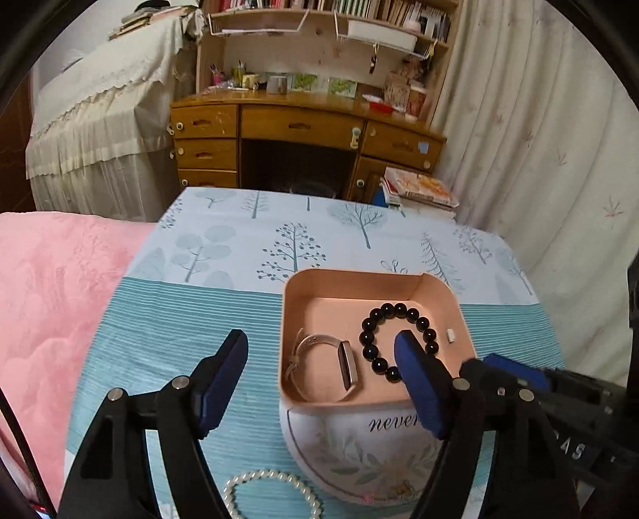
Of the wooden desk seen at column 303, row 135 and the spot at column 334, row 208, the more remote from the camera is the wooden desk seen at column 303, row 135.
The camera is separated from the white floral plate seen at column 359, row 459 by 16 centimeters.
Of the spot at column 310, row 212 and the peach square tray seen at column 455, row 303, the camera is farther from the spot at column 310, row 212.
Looking through the camera, the pale-strapped watch seen at column 319, row 367 is about 21 centimeters away.
The spot at column 149, row 134 appears at a camera distance of 80 centimeters.
